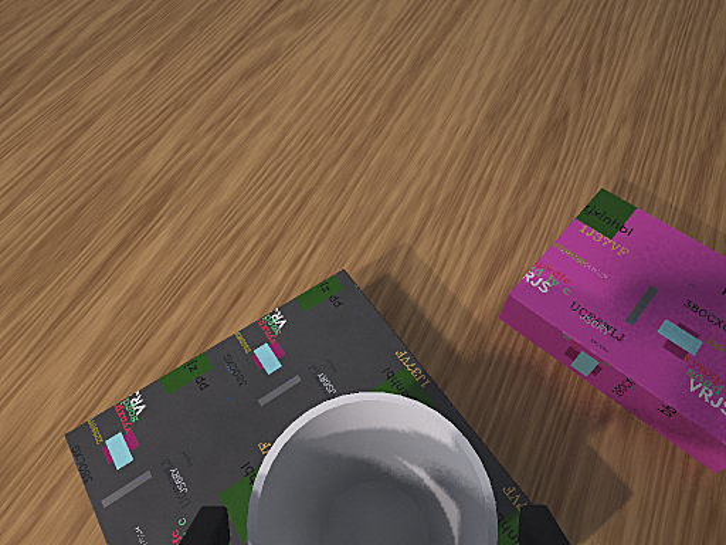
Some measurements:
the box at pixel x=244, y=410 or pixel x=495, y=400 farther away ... Pixel x=495, y=400.
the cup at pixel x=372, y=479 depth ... 24.7 centimetres.
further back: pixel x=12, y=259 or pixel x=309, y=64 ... Pixel x=309, y=64.
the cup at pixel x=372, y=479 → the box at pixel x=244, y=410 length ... 7.4 centimetres.
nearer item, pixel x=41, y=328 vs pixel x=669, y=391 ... Pixel x=669, y=391.
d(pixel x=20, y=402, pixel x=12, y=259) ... 11.6 centimetres.
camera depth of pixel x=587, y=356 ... 31.5 centimetres.
